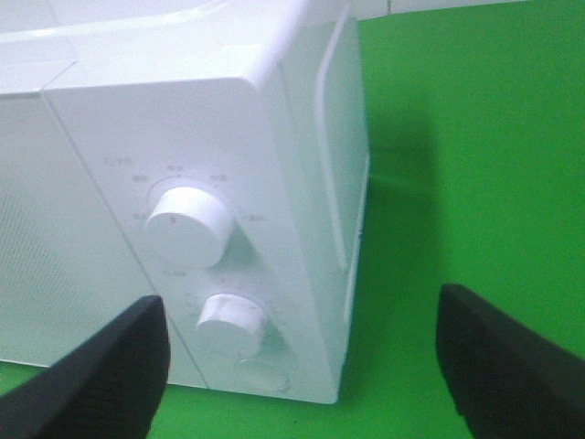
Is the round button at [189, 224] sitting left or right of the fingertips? left
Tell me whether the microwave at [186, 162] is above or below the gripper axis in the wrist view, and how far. 2.5 cm up
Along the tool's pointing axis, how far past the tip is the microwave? approx. 9.3 cm
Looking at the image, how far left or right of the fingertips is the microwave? 4.8 cm left
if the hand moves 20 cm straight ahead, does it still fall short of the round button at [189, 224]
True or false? false
